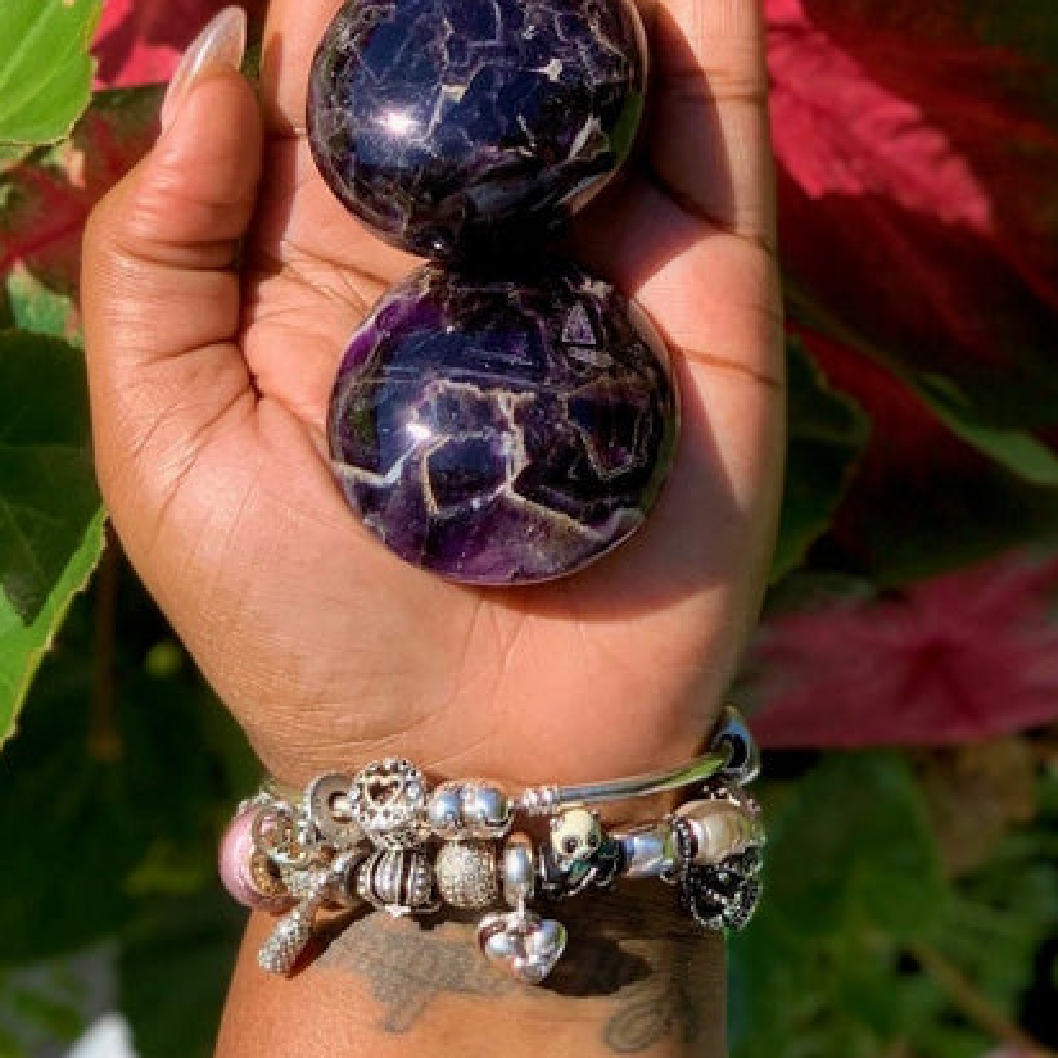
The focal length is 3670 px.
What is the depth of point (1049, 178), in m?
0.512
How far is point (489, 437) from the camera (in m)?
0.443
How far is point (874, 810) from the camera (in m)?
0.576
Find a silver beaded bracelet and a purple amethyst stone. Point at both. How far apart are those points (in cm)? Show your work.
Silver beaded bracelet: at (491, 851), depth: about 45.0 cm
Purple amethyst stone: at (502, 422), depth: about 44.3 cm
Gap across the image: about 5.3 cm
Depth gap = 45.0 - 44.3 = 0.7 cm
Straight-line distance = sqrt(gap across the image^2 + depth gap^2) = sqrt(5.3^2 + 0.7^2) = 5.3 cm
